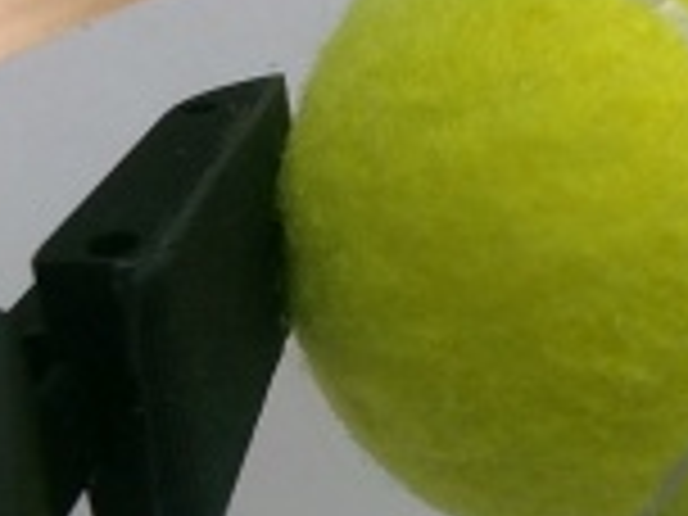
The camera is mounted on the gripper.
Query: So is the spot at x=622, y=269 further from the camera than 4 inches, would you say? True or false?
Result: false
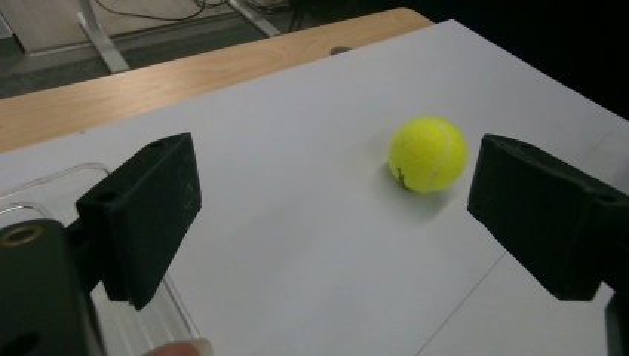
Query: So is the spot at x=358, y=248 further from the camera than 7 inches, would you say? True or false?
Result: true
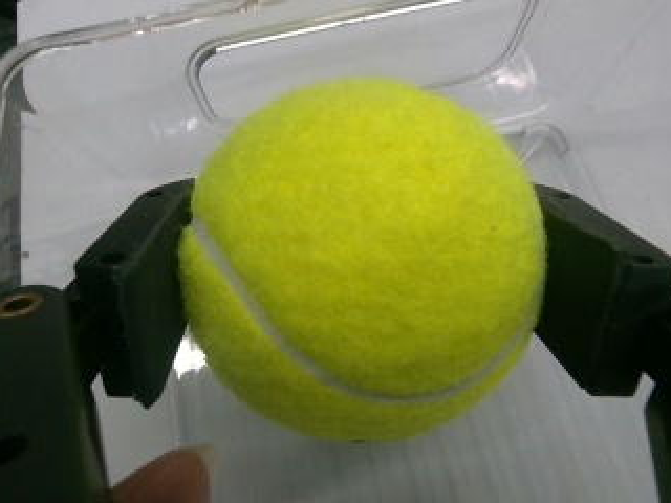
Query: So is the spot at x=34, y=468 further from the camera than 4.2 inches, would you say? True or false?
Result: false
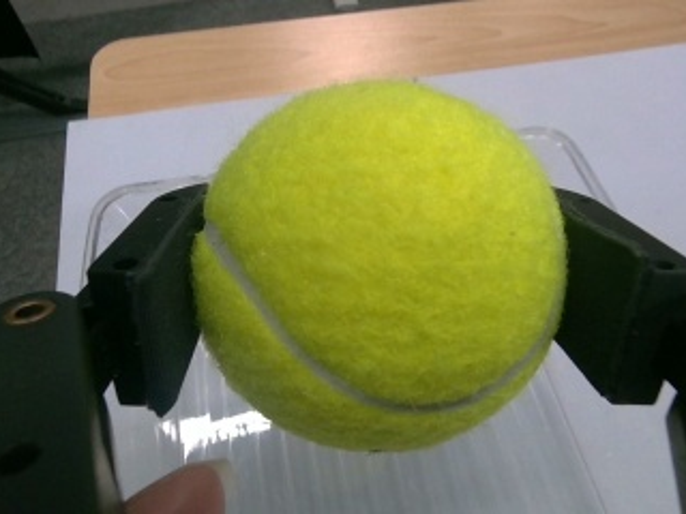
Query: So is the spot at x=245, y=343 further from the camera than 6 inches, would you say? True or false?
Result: false
